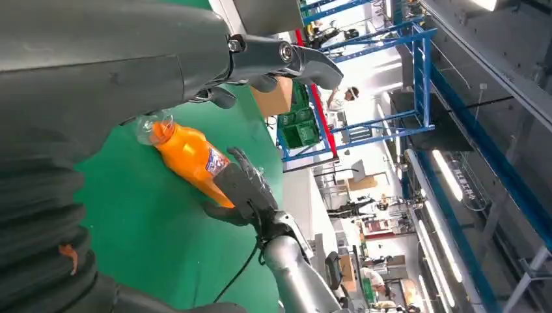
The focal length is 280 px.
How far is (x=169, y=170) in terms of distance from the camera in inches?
18.35

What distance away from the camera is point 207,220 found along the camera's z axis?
0.55 metres
